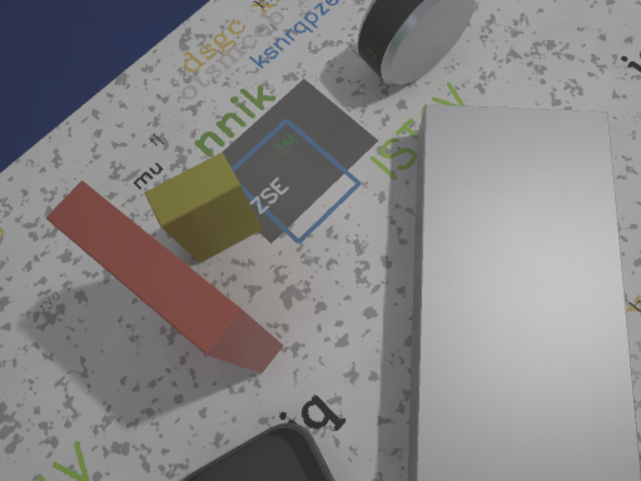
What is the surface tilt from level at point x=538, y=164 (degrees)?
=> 0
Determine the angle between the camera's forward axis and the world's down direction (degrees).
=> 18
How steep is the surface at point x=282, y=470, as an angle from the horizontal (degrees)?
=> 0
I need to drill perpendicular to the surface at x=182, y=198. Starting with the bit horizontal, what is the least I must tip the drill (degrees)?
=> 90
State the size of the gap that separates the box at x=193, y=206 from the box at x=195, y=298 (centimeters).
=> 0.8
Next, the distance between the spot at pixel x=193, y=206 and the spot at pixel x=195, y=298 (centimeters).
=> 9.1
